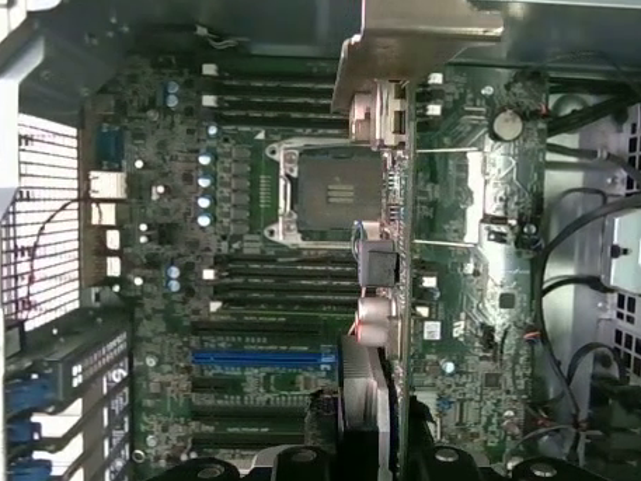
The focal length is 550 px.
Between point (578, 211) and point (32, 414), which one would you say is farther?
point (578, 211)

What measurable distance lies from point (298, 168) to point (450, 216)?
4.36 inches

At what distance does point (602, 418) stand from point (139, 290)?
0.31 m

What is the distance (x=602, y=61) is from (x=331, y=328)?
0.25m

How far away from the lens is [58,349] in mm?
300

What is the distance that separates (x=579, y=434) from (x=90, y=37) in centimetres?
38.0

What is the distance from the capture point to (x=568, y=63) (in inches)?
14.16

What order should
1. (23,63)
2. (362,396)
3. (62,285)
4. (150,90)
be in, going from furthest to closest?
(150,90)
(62,285)
(23,63)
(362,396)

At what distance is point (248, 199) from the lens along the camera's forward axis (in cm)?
38.0

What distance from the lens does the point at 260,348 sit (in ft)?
1.28

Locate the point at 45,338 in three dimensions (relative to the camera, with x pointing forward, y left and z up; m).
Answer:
(0.306, 0.150, -0.054)

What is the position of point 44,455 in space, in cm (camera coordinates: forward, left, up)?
(28.4, 14.1, -11.0)

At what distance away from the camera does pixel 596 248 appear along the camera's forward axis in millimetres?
398

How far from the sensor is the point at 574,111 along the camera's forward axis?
38.8cm

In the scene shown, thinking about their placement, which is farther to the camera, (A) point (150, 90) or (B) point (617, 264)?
(A) point (150, 90)

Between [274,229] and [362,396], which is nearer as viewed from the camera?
[362,396]

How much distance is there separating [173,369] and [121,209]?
0.386 ft

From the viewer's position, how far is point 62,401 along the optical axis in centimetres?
28.5

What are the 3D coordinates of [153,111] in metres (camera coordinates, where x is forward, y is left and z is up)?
(0.377, 0.112, 0.087)

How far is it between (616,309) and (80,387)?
360 millimetres

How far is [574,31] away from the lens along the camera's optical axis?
0.28 m

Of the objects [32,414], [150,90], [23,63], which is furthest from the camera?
[150,90]

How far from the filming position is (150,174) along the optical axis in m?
0.38
